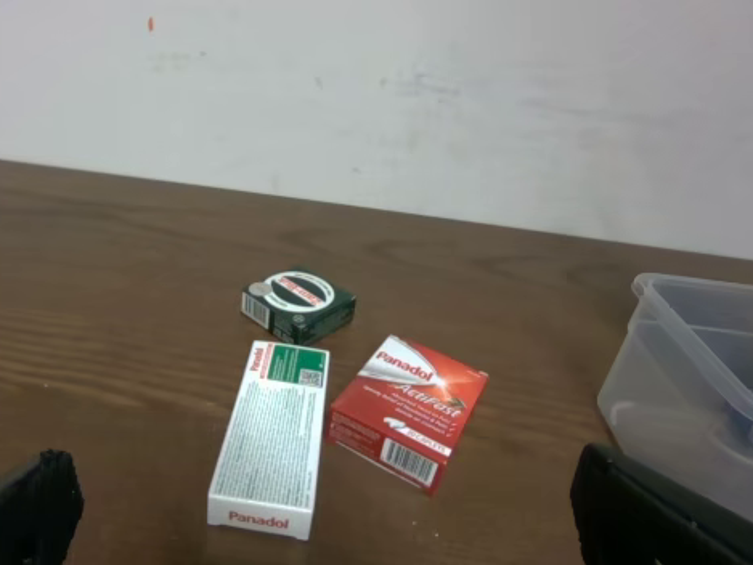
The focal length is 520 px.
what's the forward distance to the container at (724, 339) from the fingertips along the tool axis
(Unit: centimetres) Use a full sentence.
Along the tool axis, the container at (724, 339) sits beyond the tool tip by 21.9 centimetres.
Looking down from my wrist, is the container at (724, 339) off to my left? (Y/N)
N.
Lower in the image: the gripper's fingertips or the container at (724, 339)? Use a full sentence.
The gripper's fingertips are lower in the image.
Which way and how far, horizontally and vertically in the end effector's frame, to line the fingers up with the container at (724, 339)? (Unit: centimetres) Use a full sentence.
To center the container at (724, 339) on the tool axis, the gripper moves 26.8 centimetres to the right and 10.5 centimetres down.
